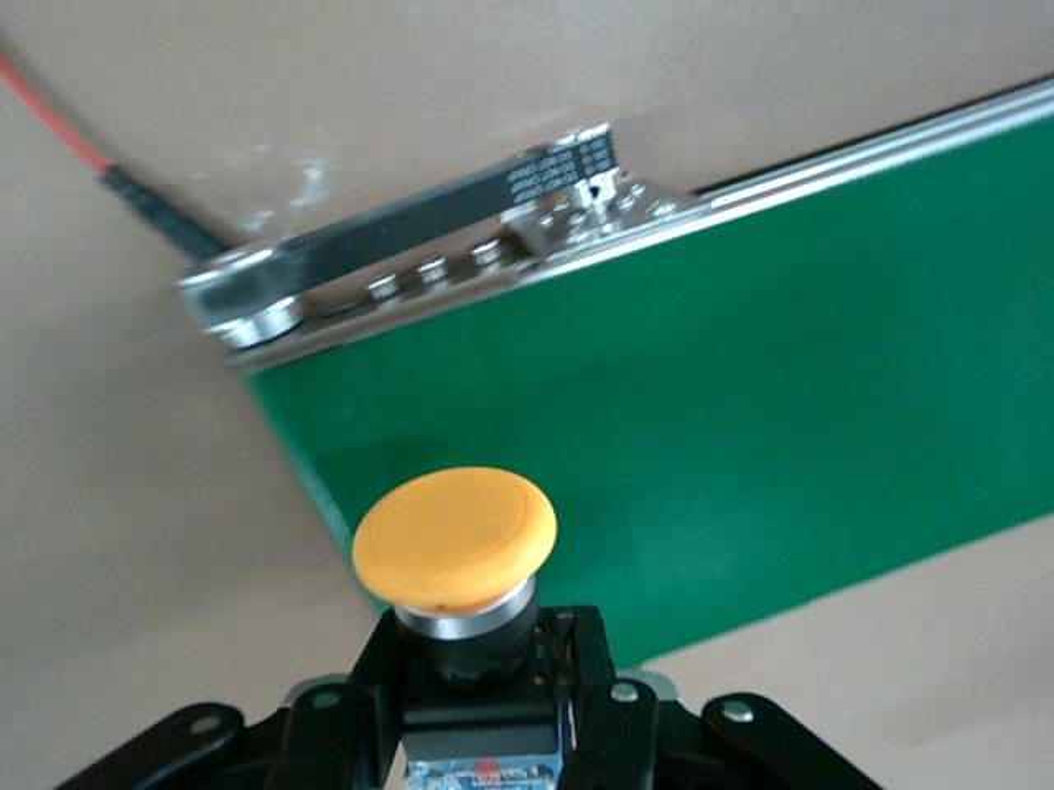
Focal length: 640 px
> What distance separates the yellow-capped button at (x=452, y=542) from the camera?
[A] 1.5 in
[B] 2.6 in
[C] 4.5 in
[C] 4.5 in
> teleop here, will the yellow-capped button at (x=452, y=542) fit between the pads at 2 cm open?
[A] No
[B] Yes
[A] No
